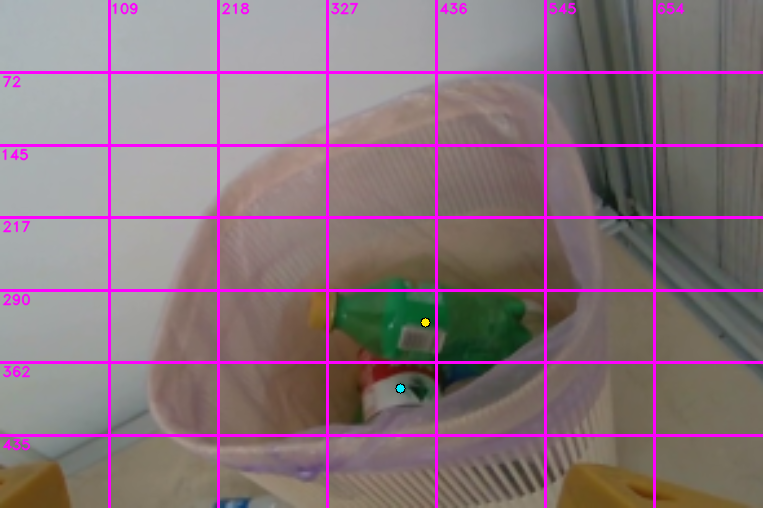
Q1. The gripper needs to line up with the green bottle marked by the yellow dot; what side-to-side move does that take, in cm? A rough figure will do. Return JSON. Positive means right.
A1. {"right_cm": 8}

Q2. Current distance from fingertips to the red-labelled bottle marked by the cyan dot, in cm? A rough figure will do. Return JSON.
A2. {"answer_cm": 34}

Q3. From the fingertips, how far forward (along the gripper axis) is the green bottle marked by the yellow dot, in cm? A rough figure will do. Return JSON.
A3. {"answer_cm": 27}

